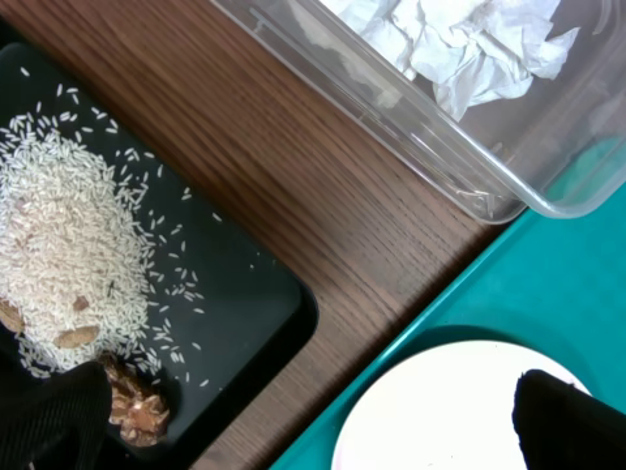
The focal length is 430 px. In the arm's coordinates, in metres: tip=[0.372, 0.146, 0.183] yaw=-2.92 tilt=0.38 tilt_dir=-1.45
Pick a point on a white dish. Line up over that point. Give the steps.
White dish: pixel (431, 418)
Where the gripper would land: (301, 264)
Gap right in the picture ≈ 0.090 m
Gap up in the picture ≈ -0.106 m
Picture right, in the arm's axes = (cos(yaw), sin(yaw)) = (cos(-2.92), sin(-2.92)) = (-0.976, -0.220)
Picture up, in the arm's axes = (-sin(yaw), cos(yaw)) = (0.220, -0.976)
Move = gap right × picture right + gap up × picture up = 0.090 × (-0.976, -0.220) + (-0.106) × (0.220, -0.976) = (-0.111, 0.084) m
New position = tip + move = (0.372, 0.146) + (-0.111, 0.084) = (0.261, 0.230) m
Distance to move = √((-0.111)² + 0.084²) = 0.139 m
Lined up to begin with (within 0.02 m)? 0.139 ≥ 0.02, so no
